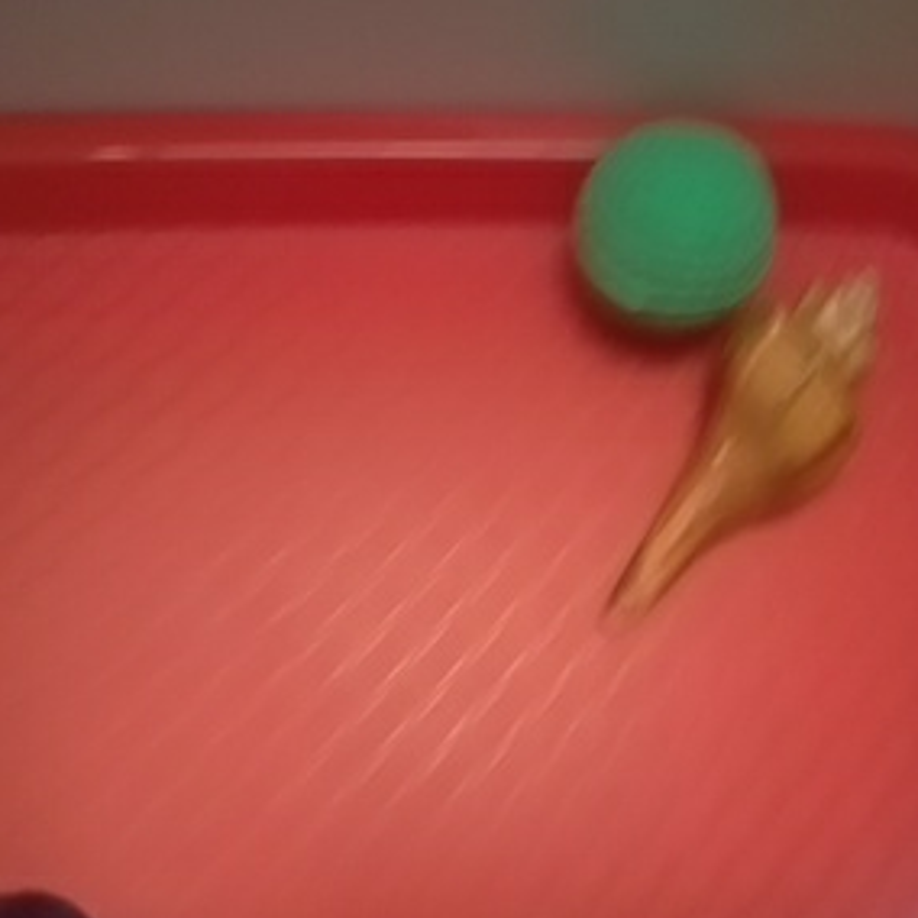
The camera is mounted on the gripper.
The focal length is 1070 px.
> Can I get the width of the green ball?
Measured across, the green ball comes to 3.8 cm.
